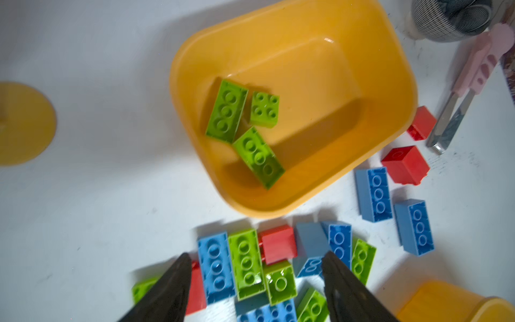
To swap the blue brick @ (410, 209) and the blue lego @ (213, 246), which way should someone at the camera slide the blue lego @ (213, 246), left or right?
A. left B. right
B. right
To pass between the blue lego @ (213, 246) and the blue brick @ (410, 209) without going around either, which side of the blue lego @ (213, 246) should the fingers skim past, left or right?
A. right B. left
A. right
